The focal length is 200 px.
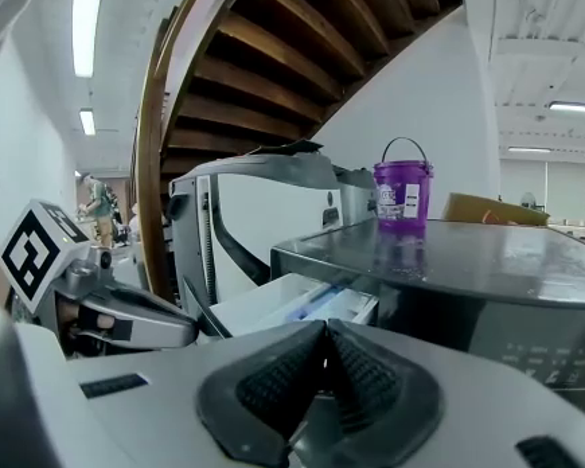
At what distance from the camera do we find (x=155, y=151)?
1.26 metres

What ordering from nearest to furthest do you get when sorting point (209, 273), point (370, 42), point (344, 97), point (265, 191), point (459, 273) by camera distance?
point (459, 273) < point (265, 191) < point (209, 273) < point (370, 42) < point (344, 97)

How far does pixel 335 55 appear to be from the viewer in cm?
111.4

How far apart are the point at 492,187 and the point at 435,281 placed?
168.0 centimetres

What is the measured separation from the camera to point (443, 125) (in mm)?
1115

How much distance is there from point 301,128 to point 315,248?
6.161 feet

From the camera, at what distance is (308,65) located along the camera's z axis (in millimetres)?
1188

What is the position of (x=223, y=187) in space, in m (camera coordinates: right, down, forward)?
(-0.216, -0.141, 0.622)

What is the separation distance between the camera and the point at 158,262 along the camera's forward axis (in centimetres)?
136.9

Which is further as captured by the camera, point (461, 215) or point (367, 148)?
point (367, 148)

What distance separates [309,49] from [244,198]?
1253 mm

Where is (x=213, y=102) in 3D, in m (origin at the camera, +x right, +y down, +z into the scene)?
(-0.579, -0.885, 1.236)

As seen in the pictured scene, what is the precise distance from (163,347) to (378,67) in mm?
2006

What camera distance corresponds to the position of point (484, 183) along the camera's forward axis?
1028 mm

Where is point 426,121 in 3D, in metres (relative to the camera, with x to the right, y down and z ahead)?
(0.989, -0.855, 1.180)

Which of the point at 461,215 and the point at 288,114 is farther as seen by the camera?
the point at 288,114

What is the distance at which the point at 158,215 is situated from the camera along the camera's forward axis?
4.389ft

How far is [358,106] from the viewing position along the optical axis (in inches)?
58.42

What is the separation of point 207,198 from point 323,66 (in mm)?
1397

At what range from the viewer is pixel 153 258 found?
1349 millimetres

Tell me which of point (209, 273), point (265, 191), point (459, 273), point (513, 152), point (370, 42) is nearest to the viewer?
point (459, 273)

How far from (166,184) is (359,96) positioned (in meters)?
1.84

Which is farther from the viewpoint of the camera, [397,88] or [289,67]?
[397,88]
